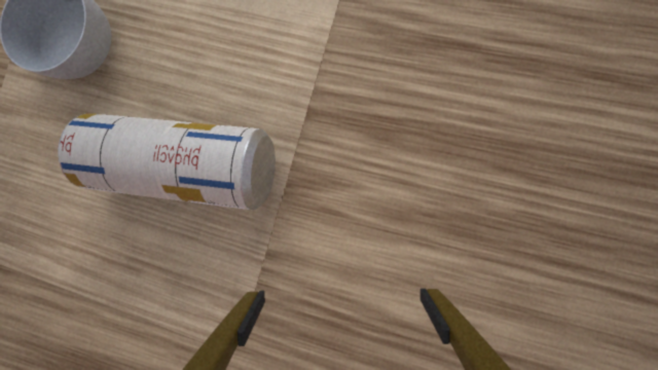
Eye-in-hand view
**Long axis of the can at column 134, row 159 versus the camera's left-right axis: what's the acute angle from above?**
7 deg

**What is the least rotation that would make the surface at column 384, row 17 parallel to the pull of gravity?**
90 deg

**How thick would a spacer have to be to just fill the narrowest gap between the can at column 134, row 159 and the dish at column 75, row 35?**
4.3 centimeters

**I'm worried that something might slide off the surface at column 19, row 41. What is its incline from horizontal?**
85 deg

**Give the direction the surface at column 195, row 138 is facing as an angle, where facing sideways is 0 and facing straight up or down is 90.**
58 deg

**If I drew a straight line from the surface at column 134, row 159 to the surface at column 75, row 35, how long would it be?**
14.8 centimeters

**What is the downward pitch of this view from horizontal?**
80 deg

